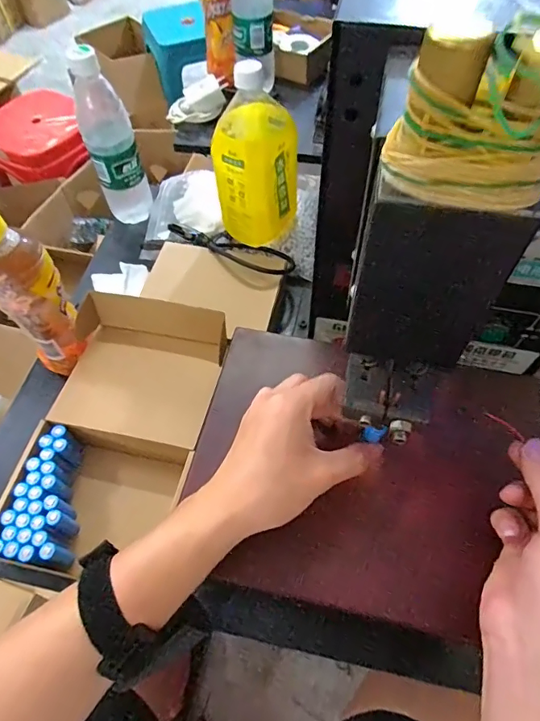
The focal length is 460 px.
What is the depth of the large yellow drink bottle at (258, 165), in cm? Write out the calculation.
Endpoints: (253, 59), (253, 247)
True span ≈ 22.5 cm
Apparent span = 247 − 59 = 188 px
Depth = focal length × true span ÷ apparent span = 460 × 22.5 ÷ 188 = 55.1 cm
